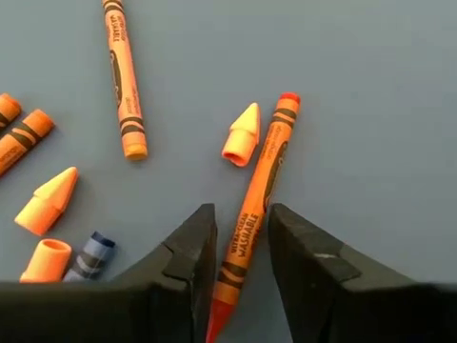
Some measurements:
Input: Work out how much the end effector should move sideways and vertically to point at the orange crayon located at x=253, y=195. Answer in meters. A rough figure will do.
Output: right 0.00 m; up 0.01 m
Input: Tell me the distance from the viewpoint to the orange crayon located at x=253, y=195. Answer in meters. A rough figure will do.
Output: about 0.11 m
